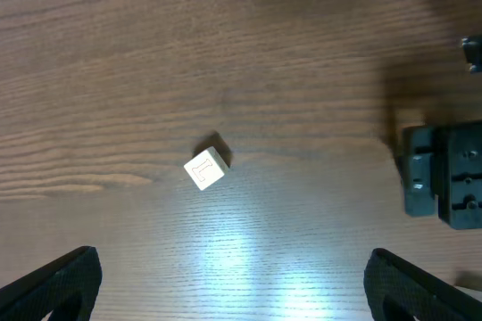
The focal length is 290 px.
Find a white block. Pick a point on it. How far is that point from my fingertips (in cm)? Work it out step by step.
Where the fingertips would meet: at (226, 263), depth ≈ 9.5 cm
White block: at (206, 168), depth ≈ 27.9 cm
Forward = object depth − fingertip depth = 27.9 − 9.5 = 18.4 cm
Right of the fingertips ≈ -2.1 cm
Down from the fingertips ≈ -2.7 cm
Total distance = √(forward² + right² + down²) = √(18.4² + (-2.1)² + (-2.7)²) = 18.7 cm
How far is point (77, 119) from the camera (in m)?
0.325
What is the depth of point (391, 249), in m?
0.294
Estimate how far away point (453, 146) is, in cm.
17.8
